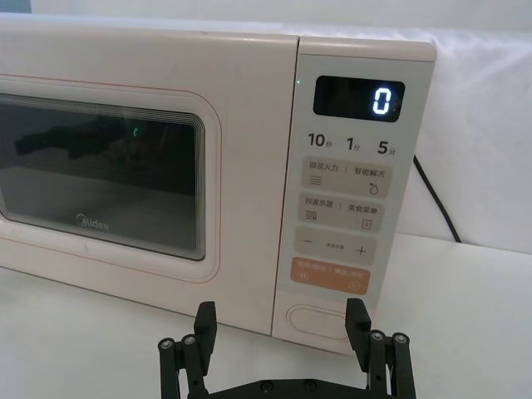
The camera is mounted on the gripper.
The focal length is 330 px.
The length of the button at [320, 243] is about 5.8 cm.
Width-wise, the display at [342, 97] comes in at 2.3 cm.
The object referred to as the display at [342, 97] is roughly 5.2 cm long.
